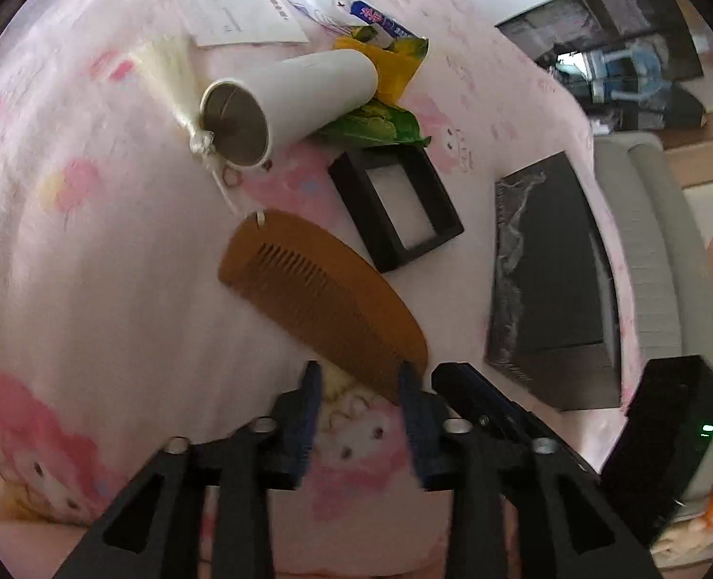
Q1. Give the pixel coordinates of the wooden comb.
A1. (321, 298)

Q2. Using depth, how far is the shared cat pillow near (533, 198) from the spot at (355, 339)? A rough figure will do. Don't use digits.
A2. Shared cat pillow not visible.

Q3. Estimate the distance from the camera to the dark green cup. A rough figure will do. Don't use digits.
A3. Not visible.

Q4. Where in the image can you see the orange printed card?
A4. Orange printed card not found.

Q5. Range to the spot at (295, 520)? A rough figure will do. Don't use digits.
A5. Four inches.

